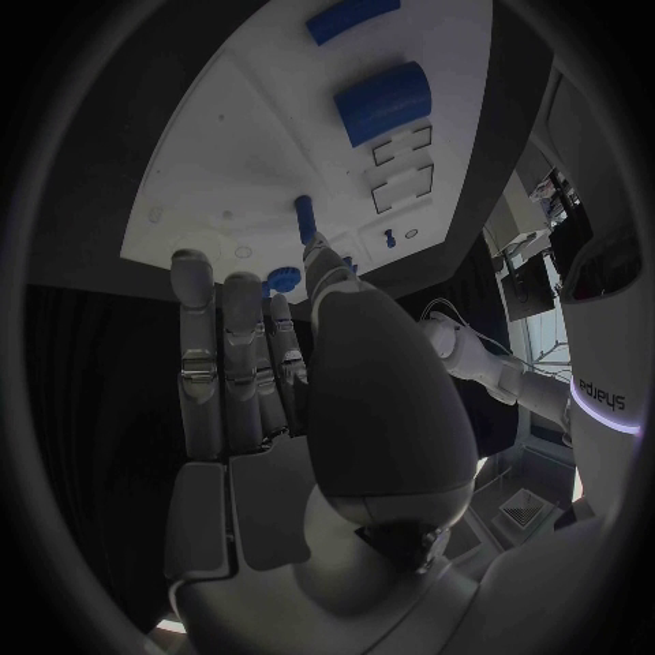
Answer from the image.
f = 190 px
Along the viewing direction, how far away is the point at (238, 208)? approx. 144 millimetres
From where this photo was taken, how far away is the point at (467, 224)? approx. 274 millimetres
If I'm looking through this camera, how far away is the point at (441, 176)? approx. 162 millimetres
